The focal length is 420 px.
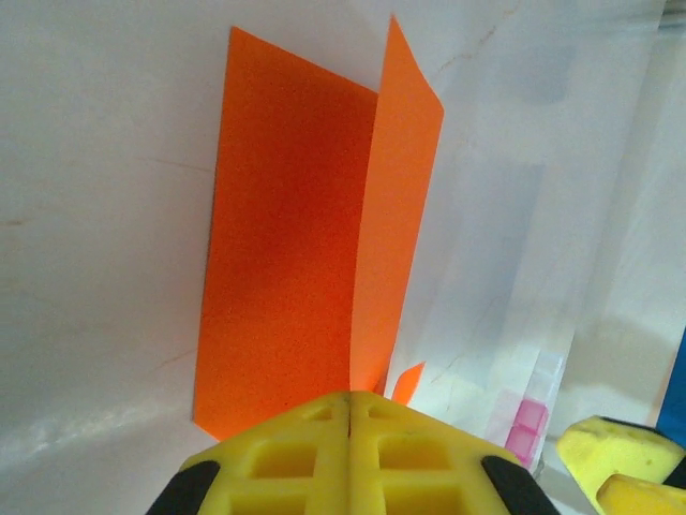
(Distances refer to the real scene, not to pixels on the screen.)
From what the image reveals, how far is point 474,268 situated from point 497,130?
0.258 ft

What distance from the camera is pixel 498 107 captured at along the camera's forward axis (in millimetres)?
223

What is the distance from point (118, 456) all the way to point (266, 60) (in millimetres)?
102

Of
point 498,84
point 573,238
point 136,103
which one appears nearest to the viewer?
point 136,103

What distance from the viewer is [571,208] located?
1.368ft

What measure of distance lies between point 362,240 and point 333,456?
9.1cm

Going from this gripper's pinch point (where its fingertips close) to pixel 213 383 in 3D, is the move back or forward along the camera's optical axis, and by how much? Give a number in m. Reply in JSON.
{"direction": "forward", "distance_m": 0.022}

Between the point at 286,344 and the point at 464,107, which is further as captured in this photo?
the point at 464,107

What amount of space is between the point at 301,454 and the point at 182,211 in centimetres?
5.9

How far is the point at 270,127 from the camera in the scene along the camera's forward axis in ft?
0.36

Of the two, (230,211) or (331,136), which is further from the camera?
(331,136)

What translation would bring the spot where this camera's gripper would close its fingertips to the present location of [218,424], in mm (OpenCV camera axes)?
(-37, 13, 26)

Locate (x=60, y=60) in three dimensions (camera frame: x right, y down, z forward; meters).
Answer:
(-0.050, -0.034, 0.073)

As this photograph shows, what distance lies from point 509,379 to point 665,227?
440mm

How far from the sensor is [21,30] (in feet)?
0.23

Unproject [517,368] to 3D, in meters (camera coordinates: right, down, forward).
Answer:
(0.162, 0.104, 0.390)

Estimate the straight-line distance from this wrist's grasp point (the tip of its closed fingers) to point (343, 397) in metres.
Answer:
0.009

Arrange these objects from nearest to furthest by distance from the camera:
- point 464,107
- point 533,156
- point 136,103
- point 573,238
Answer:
point 136,103
point 464,107
point 533,156
point 573,238

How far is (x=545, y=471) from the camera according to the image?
70.0cm

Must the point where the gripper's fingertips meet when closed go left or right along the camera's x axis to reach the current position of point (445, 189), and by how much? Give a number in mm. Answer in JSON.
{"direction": "right", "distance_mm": 46}

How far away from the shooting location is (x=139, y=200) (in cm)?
8.9

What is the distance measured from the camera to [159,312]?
0.10m

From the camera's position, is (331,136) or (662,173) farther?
(662,173)

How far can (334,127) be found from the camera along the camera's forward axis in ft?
0.42

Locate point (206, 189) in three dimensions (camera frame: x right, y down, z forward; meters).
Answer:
(-0.033, -0.016, 0.101)

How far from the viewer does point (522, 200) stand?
290 millimetres

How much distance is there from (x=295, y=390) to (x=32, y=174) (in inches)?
3.80
